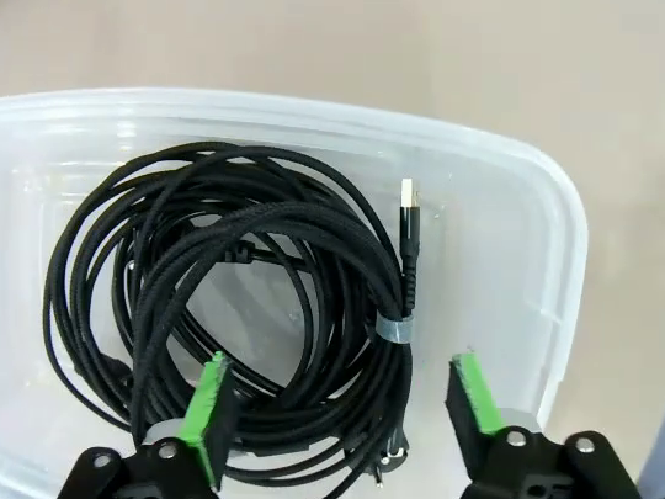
Operator: Between the surface at column 521, row 185 and the surface at column 443, row 14, what's closest to the camera?
Robot: surface at column 521, row 185
Operator: Depth to the surface at column 253, row 287, please. Report lengths in meters. Number only.
Robot: 0.264
Operator: How far off is the surface at column 441, row 201 from whoever took this picture? Report lengths in meters. Number only.
Robot: 0.263
Operator: Verify: the surface at column 537, row 399 has smaller depth from the camera than the surface at column 611, row 17. (yes/no)
Robot: yes
Operator: please estimate depth for the surface at column 588, row 196
Report lengths in meters. Number only.
Robot: 0.263
